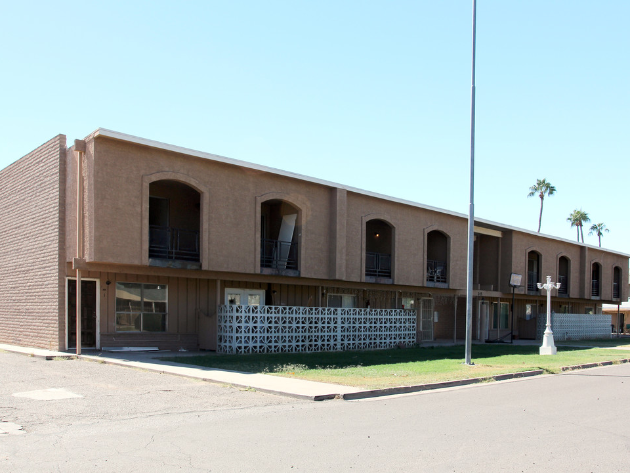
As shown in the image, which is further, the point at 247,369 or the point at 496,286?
the point at 496,286

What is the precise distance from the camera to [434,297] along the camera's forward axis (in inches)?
1288

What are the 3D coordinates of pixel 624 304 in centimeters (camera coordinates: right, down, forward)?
(2850, 626, 5713)

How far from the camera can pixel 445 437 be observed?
786cm

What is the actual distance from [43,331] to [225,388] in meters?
10.4

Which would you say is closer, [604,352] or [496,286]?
[604,352]

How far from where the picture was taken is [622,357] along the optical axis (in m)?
22.6

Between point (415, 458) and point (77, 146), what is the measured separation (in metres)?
14.6

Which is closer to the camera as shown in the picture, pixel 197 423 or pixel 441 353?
pixel 197 423

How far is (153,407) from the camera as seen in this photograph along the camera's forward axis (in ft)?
32.6

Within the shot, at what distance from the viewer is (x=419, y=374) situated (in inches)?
593

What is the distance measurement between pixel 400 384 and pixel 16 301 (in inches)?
608

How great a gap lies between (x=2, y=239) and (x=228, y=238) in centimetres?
931

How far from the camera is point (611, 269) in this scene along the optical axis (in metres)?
45.0

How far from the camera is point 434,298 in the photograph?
107ft

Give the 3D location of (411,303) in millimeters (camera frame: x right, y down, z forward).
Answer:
(4826, 3377, 31215)

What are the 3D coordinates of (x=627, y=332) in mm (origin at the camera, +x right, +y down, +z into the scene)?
(26965, 8235, 53490)

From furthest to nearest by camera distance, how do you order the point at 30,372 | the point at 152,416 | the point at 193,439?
the point at 30,372
the point at 152,416
the point at 193,439

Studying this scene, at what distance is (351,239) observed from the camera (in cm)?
2505

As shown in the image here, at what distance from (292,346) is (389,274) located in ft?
24.9

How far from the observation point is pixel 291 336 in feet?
70.5

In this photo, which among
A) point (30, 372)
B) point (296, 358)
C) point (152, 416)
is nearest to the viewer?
point (152, 416)

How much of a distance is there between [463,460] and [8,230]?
68.9ft
